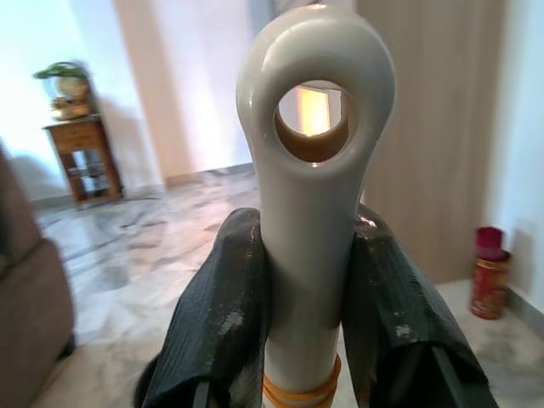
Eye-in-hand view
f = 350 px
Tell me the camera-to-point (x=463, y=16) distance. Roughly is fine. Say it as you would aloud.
Ninety-five centimetres

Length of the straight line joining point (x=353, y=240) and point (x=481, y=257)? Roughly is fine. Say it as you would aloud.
One hundred seventeen centimetres

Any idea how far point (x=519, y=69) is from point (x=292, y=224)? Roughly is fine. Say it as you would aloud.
One hundred eighteen centimetres

